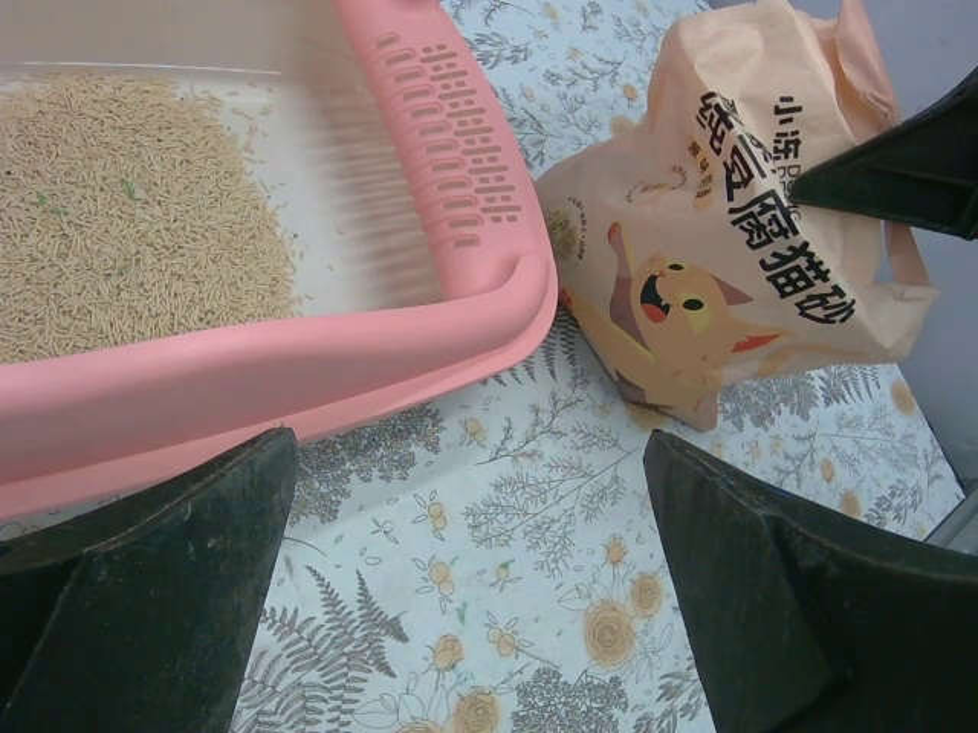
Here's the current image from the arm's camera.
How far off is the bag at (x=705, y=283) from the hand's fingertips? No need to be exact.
24 cm

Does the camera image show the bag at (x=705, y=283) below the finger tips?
no

